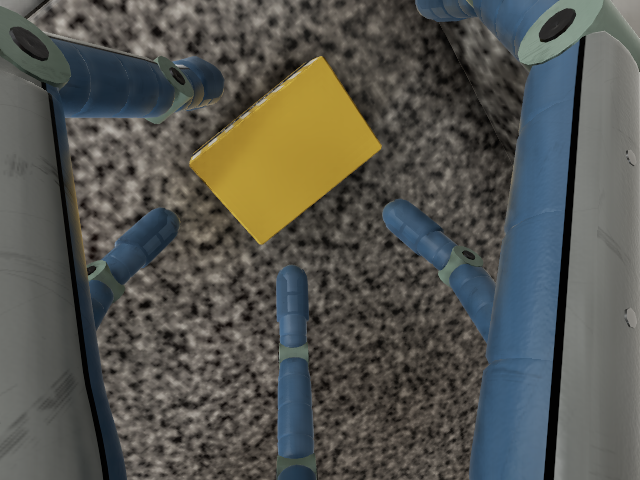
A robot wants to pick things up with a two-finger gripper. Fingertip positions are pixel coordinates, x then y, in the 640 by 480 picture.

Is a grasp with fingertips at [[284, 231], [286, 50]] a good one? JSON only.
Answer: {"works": true}

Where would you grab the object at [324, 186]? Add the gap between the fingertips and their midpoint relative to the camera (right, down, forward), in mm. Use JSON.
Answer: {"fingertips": [[233, 87], [323, 203]], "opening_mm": 73, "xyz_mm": [-20, -46, 212]}

